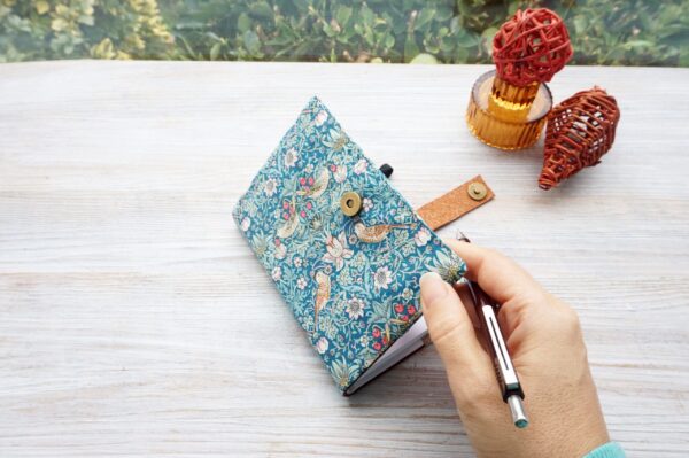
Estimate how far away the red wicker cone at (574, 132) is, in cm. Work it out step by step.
Endpoints: (605, 90), (539, 187)
Physical size ≈ 9.6 cm
Size in pixels = √((605 - 539)² + (187 - 90)²) = 117 px
Focal length ≈ 480 px
Distance from the camera = focal length × physical size / size in pixels = 480 × 9.6 / 117 = 39.4 cm
